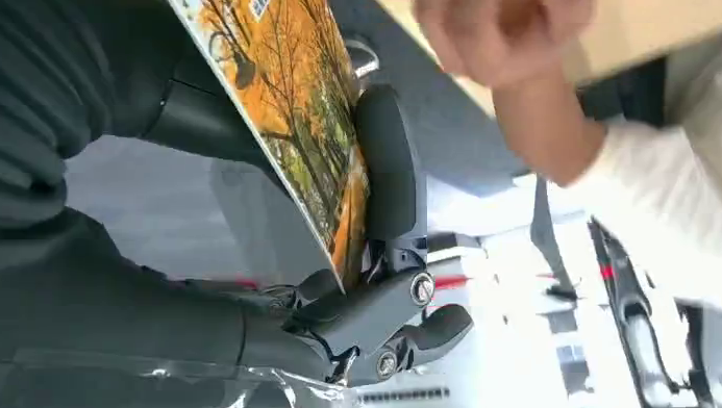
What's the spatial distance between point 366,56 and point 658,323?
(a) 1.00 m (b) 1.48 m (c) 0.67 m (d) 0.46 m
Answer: b
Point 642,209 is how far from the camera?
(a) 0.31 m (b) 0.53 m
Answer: b
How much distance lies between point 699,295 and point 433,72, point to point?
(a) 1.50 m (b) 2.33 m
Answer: a
